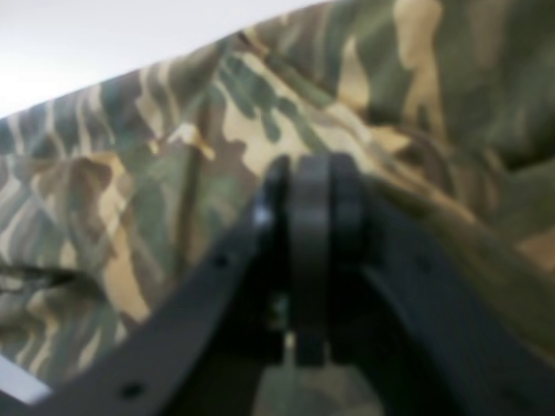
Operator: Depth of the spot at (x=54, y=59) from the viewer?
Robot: 13.7 in
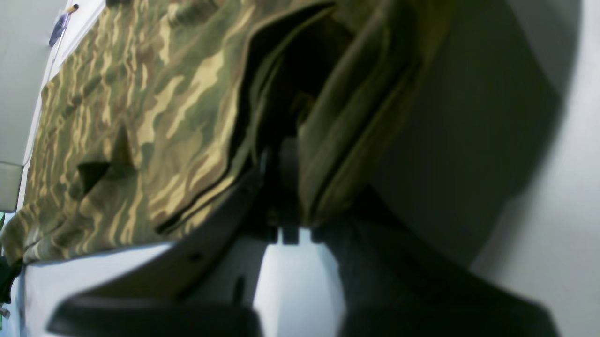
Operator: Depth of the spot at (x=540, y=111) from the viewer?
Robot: 3.5 in
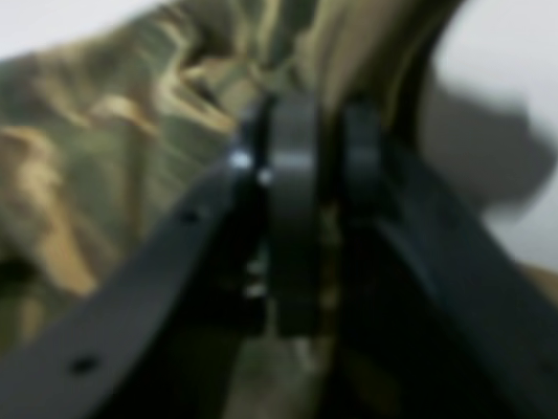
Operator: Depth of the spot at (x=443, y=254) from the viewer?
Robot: 3.0 in
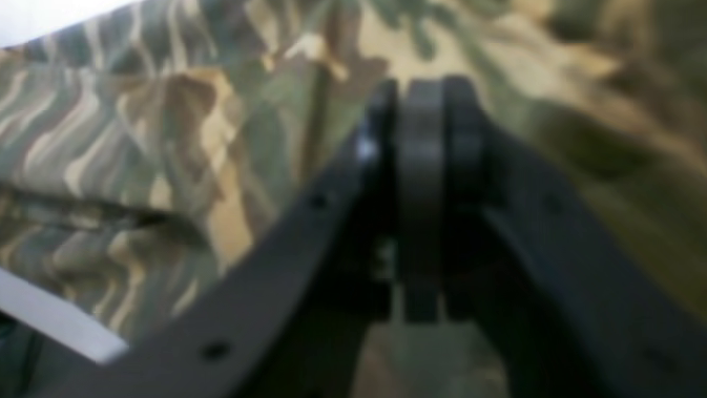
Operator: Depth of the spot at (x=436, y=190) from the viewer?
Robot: 3.6 in
